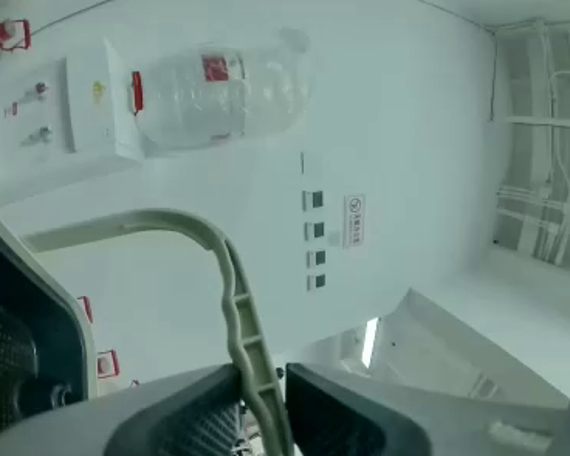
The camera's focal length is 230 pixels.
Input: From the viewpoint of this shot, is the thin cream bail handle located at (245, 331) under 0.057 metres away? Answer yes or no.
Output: no
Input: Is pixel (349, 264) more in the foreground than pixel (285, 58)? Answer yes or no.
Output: no
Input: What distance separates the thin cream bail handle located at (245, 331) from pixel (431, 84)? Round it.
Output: Roughly 1.50 metres in a straight line.
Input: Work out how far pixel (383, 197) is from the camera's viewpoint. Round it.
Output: The camera is 1.13 metres from pixel (383, 197).
